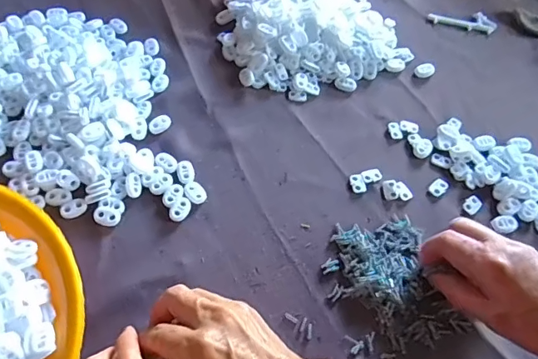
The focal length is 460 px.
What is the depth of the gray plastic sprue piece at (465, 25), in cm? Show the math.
Edges: (427, 14), (497, 28)
Actual size ≈ 8.4 cm
Size in pixels = √((497 - 427)² + (28 - 14)²) = 71 px
Depth = focal length · actual size / size in pixels = 460 · 8.4 / 71 = 54.4 cm
